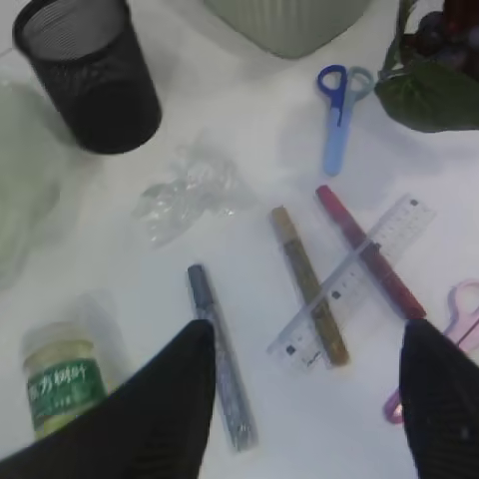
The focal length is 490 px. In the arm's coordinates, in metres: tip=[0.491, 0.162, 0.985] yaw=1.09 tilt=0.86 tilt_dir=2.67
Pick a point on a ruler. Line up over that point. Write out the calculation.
Ruler: at (355, 274)
Where the gripper would land: (305, 436)
Offset right in the image ≈ 0.036 m
Offset up in the image ≈ 0.110 m
Image right, in the arm's axes = (cos(yaw), sin(yaw)) = (cos(1.09), sin(1.09)) = (0.462, 0.887)
Image up, in the arm's axes = (-sin(yaw), cos(yaw)) = (-0.887, 0.462)
Move = offset right × image right + offset up × image up = 0.036 × (0.462, 0.887) + 0.110 × (-0.887, 0.462) = (-0.081, 0.083) m
Goal = tip + move = (0.491, 0.162) + (-0.081, 0.083) = (0.410, 0.245) m
Length of the move = √((-0.081)² + 0.083²) = 0.116 m
Lined up before moving (within 0.02 m)? 0.116 ≥ 0.02, so no
